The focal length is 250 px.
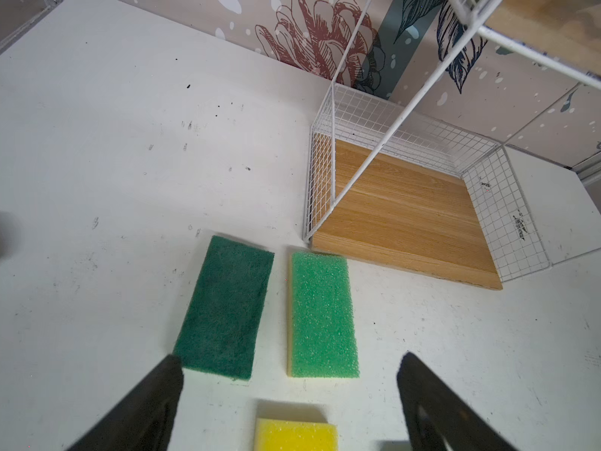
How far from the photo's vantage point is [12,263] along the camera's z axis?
0.695 feet

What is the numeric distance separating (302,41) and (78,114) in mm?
392

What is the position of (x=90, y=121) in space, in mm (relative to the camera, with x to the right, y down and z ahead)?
(-258, -119, 295)

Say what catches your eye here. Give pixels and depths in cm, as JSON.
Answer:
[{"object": "dark green sponge", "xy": [224, 308], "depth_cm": 23.4}, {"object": "bottom board", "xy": [397, 218], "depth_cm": 37.0}]

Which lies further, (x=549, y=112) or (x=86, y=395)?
(x=549, y=112)

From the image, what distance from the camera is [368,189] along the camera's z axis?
0.378 meters

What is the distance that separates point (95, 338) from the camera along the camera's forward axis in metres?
0.210

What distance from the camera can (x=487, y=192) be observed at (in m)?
0.502

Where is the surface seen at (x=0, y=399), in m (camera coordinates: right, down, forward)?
(-0.220, 0.119, 0.177)

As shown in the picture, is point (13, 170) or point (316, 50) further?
point (316, 50)

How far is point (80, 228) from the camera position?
24.1 centimetres

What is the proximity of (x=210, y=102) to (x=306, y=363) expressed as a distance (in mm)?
352

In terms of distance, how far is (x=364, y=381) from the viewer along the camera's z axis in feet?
0.886

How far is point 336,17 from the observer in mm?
454

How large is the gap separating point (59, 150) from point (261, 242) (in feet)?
0.800

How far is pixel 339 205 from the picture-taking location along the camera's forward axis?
1.130 feet

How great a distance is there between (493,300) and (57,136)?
1.963 ft

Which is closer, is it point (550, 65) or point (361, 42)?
point (550, 65)
